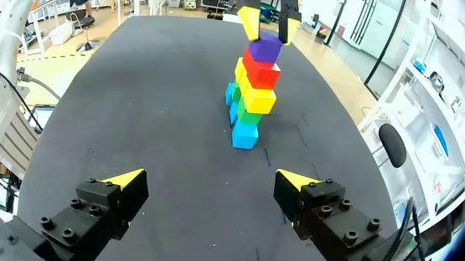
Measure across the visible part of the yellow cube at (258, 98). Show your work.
Physical size ≈ 2.9 cm
Endpoints: (255, 113), (260, 90)
Size in pixels = √((260 - 255)² + (113 - 90)²) = 24 px
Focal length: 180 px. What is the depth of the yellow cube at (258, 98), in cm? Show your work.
Distance from the camera = focal length · physical size / size in pixels = 180 · 2.9 / 24 = 21.8 cm
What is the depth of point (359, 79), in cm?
267.2
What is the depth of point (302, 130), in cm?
30.6
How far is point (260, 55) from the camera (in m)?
0.20
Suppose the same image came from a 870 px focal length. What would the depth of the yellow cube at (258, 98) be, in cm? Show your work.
Distance from the camera = focal length · physical size / size in pixels = 870 · 2.9 / 24 = 105.1 cm
